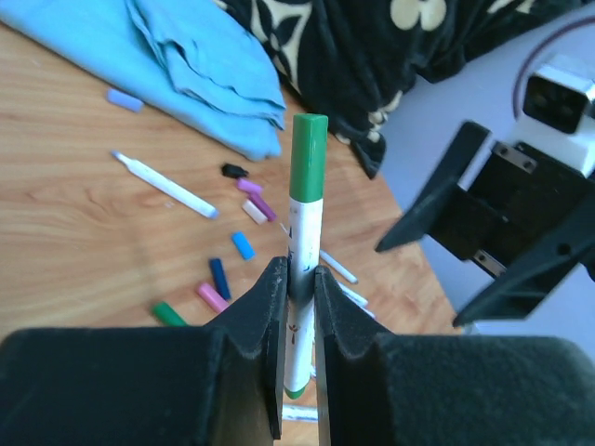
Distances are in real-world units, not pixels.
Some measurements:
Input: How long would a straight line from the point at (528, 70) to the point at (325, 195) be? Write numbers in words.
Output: Forty-four centimetres.
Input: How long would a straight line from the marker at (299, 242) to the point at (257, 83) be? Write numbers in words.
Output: Forty centimetres.
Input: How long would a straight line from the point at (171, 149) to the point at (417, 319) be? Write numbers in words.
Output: Forty-six centimetres.
